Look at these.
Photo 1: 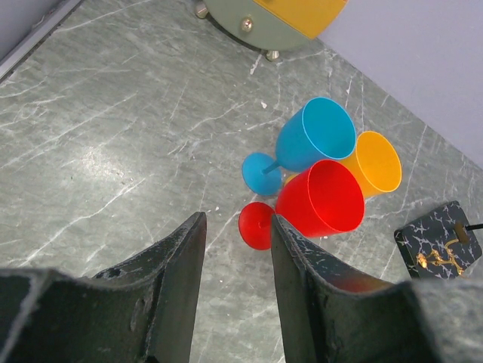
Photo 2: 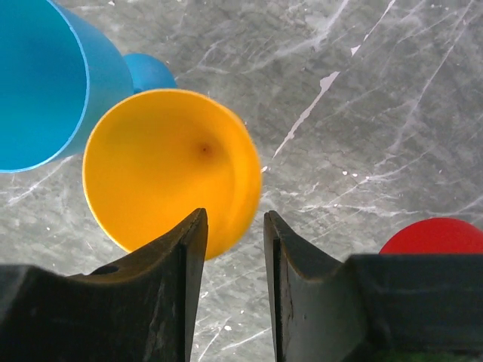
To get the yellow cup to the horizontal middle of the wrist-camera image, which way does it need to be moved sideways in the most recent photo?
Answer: right
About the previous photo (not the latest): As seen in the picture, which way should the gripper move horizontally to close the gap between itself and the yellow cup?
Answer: right
